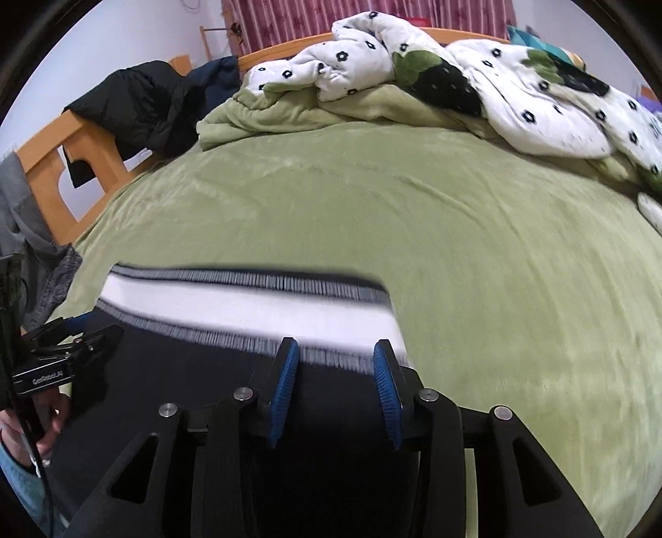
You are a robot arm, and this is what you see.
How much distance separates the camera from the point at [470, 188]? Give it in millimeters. The point at [470, 188] sits about 266 mm away.
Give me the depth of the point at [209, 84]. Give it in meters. 0.625 m, roughly.
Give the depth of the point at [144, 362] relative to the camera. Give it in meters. Maybe 0.131 m.
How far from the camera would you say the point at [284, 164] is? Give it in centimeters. About 38.4 cm from the camera.
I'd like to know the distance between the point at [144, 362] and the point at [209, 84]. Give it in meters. Best guess: 0.961 m.
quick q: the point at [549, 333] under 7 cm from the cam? no
